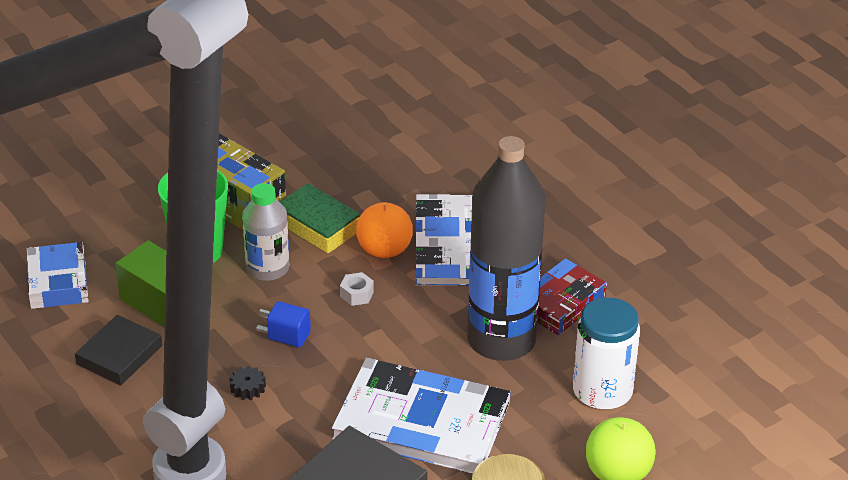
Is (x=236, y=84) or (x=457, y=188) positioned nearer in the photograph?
(x=457, y=188)

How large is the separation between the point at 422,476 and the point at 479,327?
27.4cm

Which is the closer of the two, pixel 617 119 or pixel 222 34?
pixel 222 34

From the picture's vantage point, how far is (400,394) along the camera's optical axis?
2.37 metres

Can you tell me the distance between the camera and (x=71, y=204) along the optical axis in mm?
2662

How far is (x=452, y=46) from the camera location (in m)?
2.95

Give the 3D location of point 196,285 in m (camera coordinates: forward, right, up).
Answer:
(2.033, -0.238, -0.048)

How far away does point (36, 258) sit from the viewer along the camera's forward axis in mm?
2535

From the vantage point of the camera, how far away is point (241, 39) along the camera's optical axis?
9.719 feet

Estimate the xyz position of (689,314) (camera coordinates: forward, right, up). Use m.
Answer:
(2.508, 0.343, -0.096)

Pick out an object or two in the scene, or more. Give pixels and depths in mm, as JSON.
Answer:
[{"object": "box", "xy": [566, 295], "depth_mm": 2491}, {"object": "bottle", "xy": [505, 256], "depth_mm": 2326}]

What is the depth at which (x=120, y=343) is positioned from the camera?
242.7 centimetres

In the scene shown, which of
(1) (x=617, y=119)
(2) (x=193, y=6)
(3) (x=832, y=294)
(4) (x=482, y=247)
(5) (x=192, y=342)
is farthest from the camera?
(1) (x=617, y=119)

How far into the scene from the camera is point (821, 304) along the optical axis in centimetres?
252.5

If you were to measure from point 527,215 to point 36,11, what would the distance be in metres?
1.07

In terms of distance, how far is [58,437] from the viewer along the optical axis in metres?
2.33

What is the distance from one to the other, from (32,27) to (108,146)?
33.1 cm

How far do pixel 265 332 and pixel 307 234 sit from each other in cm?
19.3
